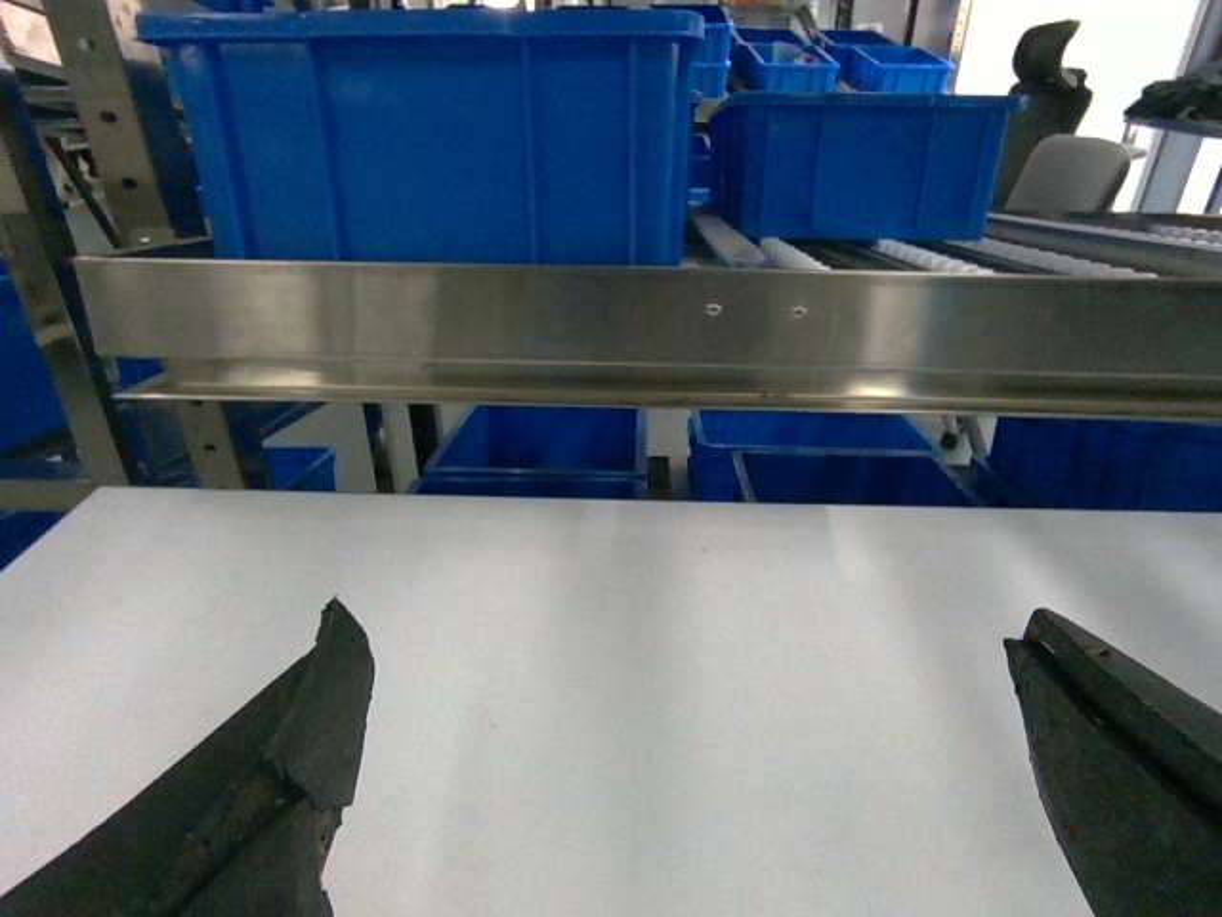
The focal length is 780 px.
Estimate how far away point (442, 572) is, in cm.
53.0
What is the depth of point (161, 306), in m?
0.54
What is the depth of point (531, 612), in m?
0.50
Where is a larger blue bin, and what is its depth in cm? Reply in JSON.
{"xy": [421, 134], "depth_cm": 49.8}
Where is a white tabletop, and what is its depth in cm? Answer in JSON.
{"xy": [669, 631], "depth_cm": 48.0}
